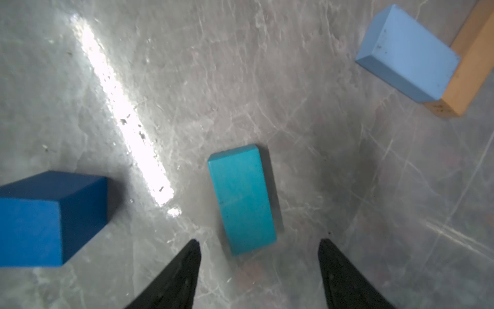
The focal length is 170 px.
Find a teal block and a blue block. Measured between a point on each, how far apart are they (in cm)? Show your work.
Teal block: at (235, 166), depth ≈ 10.0 cm
Blue block: at (54, 204), depth ≈ 7.4 cm
Gap across the image ≈ 7.7 cm
Depth gap = 10.0 - 7.4 = 2.6 cm
Total distance = sqrt(gap across the image^2 + depth gap^2) = sqrt(7.7^2 + 2.6^2) = 8.1 cm
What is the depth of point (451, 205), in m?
0.154
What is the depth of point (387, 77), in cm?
11.7
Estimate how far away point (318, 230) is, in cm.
13.5
